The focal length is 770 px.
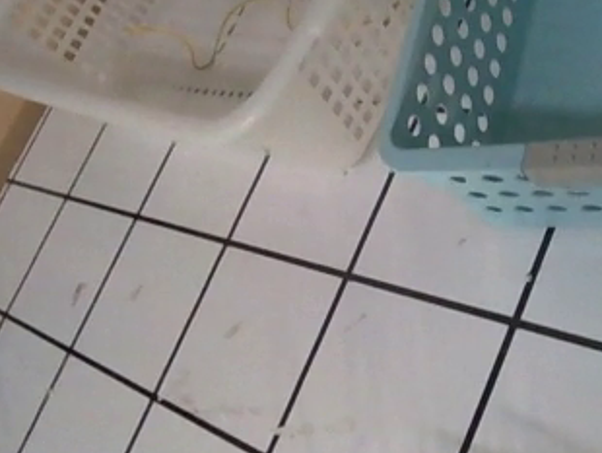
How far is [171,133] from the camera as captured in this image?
0.357 metres

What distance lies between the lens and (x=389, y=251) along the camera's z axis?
38.5 centimetres

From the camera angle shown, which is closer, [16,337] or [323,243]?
[323,243]

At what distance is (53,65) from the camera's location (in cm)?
59.3

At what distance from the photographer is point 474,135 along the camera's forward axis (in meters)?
0.348

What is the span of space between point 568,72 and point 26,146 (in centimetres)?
49.7

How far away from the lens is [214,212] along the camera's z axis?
1.597ft

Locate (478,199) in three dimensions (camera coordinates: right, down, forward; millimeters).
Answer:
(75, -11, 320)

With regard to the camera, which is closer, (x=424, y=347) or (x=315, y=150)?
(x=424, y=347)

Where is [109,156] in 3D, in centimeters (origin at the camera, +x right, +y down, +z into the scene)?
(-14.4, -5.2, 59.6)

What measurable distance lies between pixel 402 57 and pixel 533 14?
11.6 centimetres

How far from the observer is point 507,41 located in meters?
0.374

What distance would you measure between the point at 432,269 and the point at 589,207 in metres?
0.088

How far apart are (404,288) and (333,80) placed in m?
0.104

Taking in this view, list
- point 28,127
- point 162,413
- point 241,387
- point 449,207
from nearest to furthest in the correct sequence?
point 449,207 → point 241,387 → point 162,413 → point 28,127

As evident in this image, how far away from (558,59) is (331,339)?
0.177 meters

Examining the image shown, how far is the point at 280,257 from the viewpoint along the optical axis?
0.432 m

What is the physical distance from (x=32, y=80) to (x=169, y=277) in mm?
143

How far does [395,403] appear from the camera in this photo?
344 mm

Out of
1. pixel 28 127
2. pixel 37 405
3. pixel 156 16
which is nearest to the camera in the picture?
pixel 37 405

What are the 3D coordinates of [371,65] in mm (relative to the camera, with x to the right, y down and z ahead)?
(36, -81, 389)

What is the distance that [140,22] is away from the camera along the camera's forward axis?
0.632 m

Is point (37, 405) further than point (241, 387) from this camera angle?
Yes
